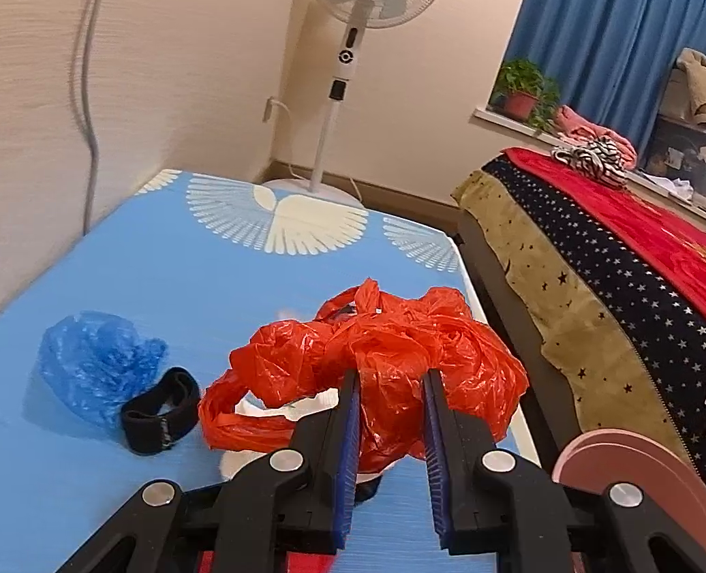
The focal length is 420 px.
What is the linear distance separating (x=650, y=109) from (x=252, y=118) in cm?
236.6

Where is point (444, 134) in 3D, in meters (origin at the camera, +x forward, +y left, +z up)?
(1.587, -0.361, 0.613)

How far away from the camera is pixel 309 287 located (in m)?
0.452

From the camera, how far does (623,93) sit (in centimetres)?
194.3

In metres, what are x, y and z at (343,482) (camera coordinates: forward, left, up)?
(0.076, 0.002, -0.038)

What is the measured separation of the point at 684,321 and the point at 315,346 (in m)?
0.501

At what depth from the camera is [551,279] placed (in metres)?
0.729

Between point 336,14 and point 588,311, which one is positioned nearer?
point 588,311

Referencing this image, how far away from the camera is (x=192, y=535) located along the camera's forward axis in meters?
0.065

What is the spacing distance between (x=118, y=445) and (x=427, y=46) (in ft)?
5.237

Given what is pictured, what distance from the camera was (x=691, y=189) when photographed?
172.0 centimetres

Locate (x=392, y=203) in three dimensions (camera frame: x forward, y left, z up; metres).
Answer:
(1.707, -0.162, 0.343)

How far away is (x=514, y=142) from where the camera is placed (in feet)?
5.278

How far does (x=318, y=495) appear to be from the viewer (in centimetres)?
7.3

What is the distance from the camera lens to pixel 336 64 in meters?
1.260

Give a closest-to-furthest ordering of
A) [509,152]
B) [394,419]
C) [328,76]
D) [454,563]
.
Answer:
[394,419]
[454,563]
[509,152]
[328,76]

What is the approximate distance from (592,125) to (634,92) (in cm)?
75.1

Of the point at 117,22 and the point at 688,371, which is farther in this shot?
the point at 688,371

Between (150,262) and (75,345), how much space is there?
6.62 inches

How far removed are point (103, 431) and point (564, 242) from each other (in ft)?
2.499

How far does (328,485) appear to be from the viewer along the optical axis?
7.5 cm

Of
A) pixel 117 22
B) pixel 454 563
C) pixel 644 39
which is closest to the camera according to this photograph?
pixel 454 563

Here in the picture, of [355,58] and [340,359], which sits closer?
[340,359]
